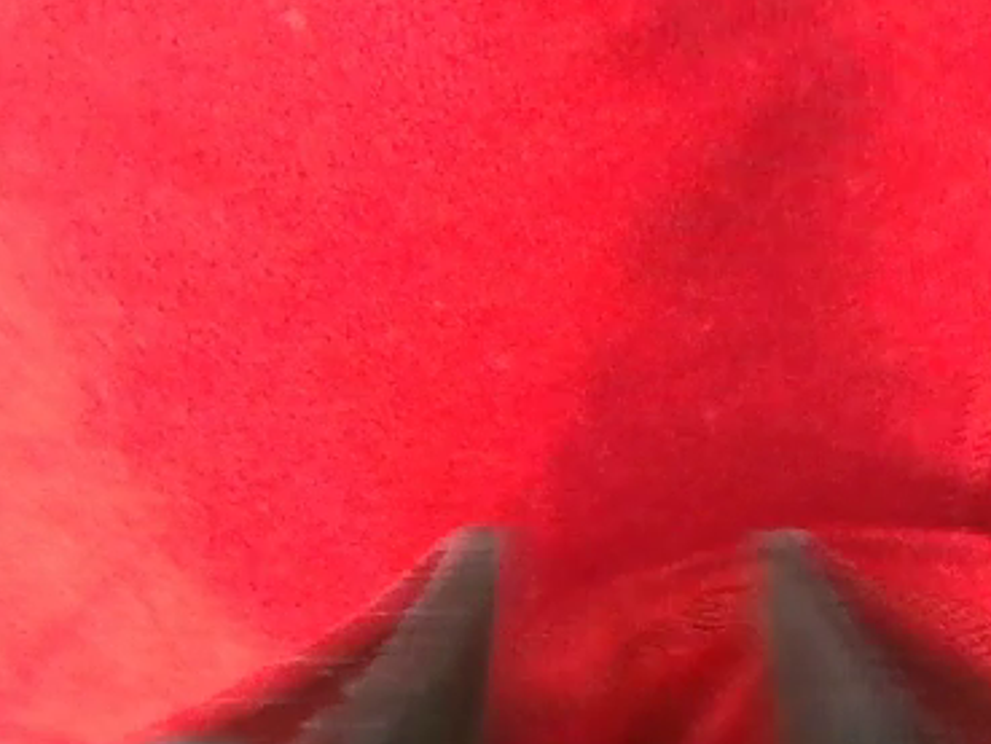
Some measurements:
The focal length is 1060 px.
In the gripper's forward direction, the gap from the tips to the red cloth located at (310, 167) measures 0.058 m.
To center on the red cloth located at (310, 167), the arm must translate left.
